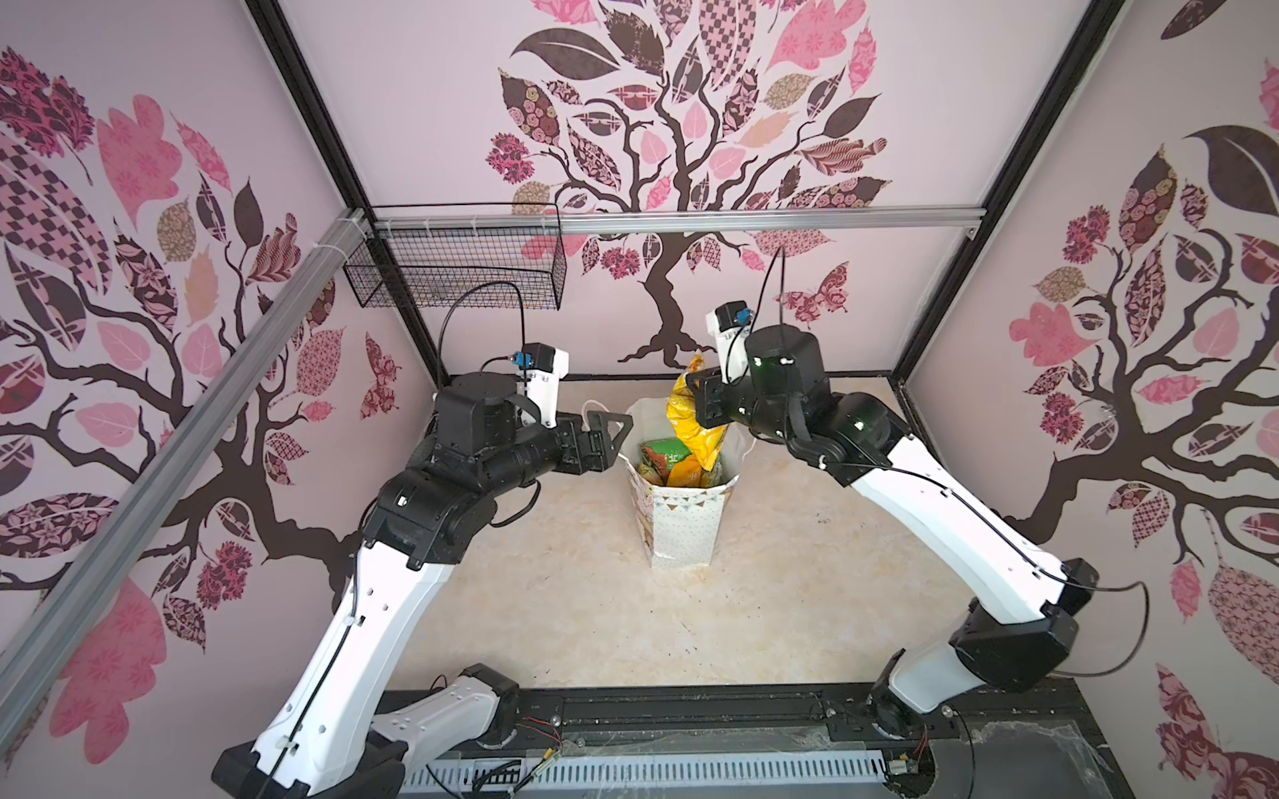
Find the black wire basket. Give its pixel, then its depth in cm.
(509, 259), 109.3 cm
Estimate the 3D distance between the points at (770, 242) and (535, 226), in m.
0.479
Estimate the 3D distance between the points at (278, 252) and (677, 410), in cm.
65.5
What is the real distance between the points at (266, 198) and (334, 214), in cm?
19.4
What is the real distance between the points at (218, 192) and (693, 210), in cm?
73.1
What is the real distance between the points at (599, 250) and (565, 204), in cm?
11.8
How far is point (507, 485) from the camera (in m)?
0.487
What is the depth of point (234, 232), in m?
0.655
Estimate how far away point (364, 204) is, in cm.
89.5
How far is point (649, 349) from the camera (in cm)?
122.1
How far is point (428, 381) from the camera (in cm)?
123.8
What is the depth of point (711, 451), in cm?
65.8
